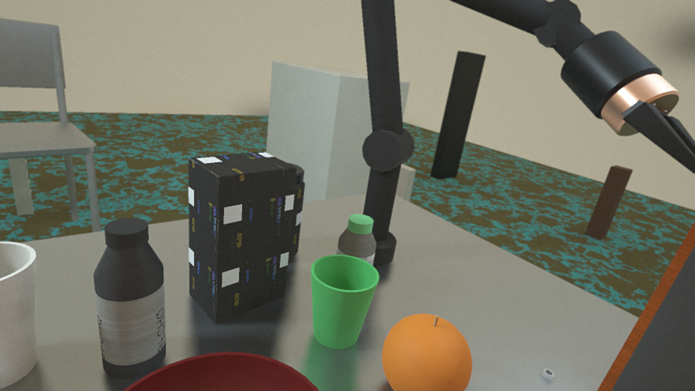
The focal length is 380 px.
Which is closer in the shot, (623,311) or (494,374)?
(494,374)

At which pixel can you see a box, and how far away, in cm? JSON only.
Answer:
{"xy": [239, 231], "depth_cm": 38.0}

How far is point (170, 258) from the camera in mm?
503

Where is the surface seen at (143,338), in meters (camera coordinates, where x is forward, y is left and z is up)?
(0.318, 0.168, -0.118)

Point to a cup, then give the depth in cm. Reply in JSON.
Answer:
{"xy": [340, 305], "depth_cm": 36.3}

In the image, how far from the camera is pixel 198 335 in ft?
1.254

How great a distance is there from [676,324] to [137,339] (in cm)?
47.4

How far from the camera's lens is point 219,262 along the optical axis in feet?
1.233

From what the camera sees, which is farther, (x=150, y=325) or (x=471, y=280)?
(x=471, y=280)

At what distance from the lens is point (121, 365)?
0.318 metres

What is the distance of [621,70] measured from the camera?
0.419 meters

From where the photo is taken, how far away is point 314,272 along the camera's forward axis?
0.390 meters

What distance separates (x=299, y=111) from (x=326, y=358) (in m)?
1.378

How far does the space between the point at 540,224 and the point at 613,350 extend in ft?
7.827

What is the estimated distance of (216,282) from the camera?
1.252 ft

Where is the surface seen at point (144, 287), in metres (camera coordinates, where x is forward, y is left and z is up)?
(0.304, 0.160, -0.073)

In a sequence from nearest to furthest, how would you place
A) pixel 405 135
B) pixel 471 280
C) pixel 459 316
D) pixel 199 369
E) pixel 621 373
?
pixel 199 369 → pixel 621 373 → pixel 459 316 → pixel 405 135 → pixel 471 280

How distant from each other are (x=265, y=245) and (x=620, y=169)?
8.631ft

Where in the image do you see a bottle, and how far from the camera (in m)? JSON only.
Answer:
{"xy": [130, 301], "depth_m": 0.300}

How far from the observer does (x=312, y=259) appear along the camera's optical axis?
55.0 centimetres
